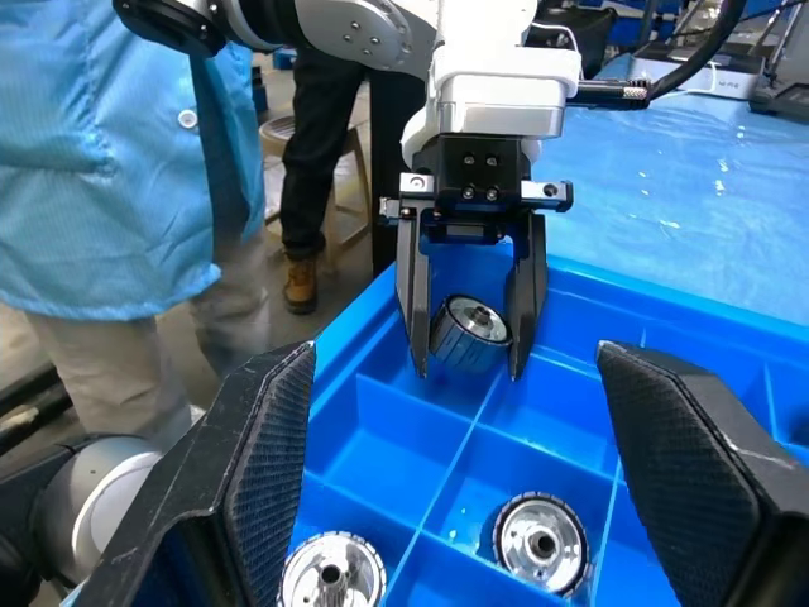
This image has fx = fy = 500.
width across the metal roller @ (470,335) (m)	0.035
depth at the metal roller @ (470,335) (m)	0.216
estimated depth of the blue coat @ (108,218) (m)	0.465
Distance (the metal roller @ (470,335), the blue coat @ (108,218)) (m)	0.406
